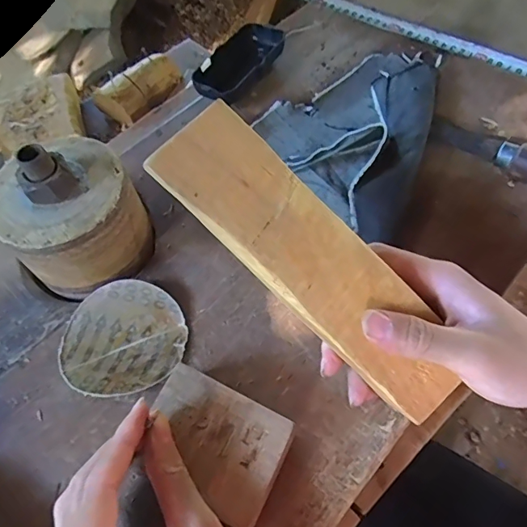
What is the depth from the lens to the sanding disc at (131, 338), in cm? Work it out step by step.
Edges: (61, 338), (188, 338)
Actual size across the line of sight: about 9.3 cm
Size in pixels = 188 - 61 = 127 px
Focal length: about 460 px
Distance from the camera = focal length * actual size / size in pixels = 460 * 9.3 / 127 = 33.7 cm
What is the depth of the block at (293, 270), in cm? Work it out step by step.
Edges: (180, 131), (446, 397)
Actual size across the line of sight: about 20.3 cm
Size in pixels = sqrt((446 - 180)^2 + (397 - 131)^2) = 376 px
Distance from the camera = focal length * actual size / size in pixels = 460 * 20.3 / 376 = 24.8 cm
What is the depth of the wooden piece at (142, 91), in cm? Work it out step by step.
Edges: (104, 113), (175, 62)
Actual size across the line of sight: about 11.4 cm
Size in pixels = sqrt((175 - 104)^2 + (113 - 62)^2) = 87 px
Distance from the camera = focal length * actual size / size in pixels = 460 * 11.4 / 87 = 60.3 cm
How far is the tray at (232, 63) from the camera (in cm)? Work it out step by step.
Edges: (204, 96), (274, 27)
Actual size across the line of sight: about 10.1 cm
Size in pixels = sqrt((274 - 204)^2 + (96 - 27)^2) = 98 px
Distance from the camera = focal length * actual size / size in pixels = 460 * 10.1 / 98 = 47.4 cm
